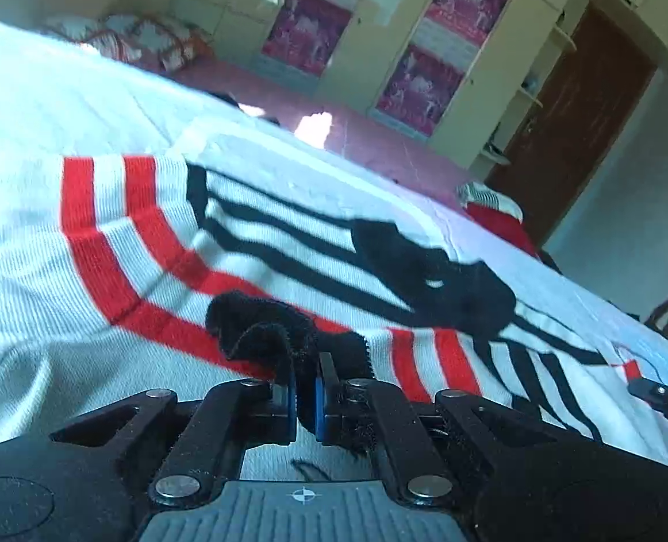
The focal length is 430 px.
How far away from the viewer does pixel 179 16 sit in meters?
2.164

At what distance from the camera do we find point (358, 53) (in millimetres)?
2319

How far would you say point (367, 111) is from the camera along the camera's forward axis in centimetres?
251.2

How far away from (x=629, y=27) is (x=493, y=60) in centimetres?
131.4

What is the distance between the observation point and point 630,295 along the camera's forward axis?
2503 millimetres

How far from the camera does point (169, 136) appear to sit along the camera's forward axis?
281 mm

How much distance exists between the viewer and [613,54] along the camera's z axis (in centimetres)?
254.4

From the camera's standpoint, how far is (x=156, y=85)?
0.347m

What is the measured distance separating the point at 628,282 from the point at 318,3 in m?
2.747

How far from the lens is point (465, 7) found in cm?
211.7

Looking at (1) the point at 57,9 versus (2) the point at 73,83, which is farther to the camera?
(1) the point at 57,9

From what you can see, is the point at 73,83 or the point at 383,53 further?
the point at 383,53

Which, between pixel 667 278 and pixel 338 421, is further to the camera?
pixel 667 278

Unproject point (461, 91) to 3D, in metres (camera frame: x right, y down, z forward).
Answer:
(0.797, -1.093, 2.419)

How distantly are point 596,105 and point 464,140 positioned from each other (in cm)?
136.9

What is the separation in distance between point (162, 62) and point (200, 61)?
0.298 m

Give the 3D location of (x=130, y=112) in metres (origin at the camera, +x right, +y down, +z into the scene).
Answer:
(-0.152, -0.120, 0.286)

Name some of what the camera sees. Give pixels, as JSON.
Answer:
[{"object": "striped knit garment", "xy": [165, 230]}]
